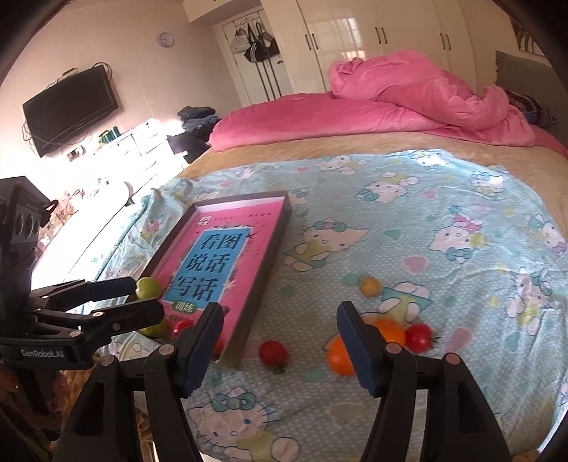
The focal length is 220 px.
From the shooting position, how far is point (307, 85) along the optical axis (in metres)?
2.07

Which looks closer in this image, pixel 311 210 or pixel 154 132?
pixel 311 210

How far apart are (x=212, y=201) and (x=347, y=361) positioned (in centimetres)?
39.7

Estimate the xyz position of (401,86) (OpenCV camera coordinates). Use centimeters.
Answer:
(42.4, -57.6, 52.4)

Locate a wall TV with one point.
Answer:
[71, 107]

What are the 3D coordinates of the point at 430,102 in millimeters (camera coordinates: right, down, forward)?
(429, -421, 408)

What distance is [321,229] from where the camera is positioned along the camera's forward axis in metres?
0.34

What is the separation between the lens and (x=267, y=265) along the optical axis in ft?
0.97

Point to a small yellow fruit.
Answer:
[370, 285]

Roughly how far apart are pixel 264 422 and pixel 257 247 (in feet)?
0.80

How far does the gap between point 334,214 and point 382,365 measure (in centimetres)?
31.1

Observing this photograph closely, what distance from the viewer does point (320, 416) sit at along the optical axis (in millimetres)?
157

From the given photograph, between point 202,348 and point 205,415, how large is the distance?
0.18 meters

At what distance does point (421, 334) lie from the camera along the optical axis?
0.553 feet

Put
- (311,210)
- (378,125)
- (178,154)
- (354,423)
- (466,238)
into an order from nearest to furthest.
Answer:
(354,423)
(466,238)
(311,210)
(378,125)
(178,154)

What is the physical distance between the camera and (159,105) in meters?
1.54

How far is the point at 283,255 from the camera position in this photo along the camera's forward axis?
0.32 meters

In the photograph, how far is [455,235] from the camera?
0.815 ft

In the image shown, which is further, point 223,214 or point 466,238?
point 223,214

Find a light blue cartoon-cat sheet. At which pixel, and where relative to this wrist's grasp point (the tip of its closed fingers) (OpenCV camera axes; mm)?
(426, 220), offset (227, -80, 157)
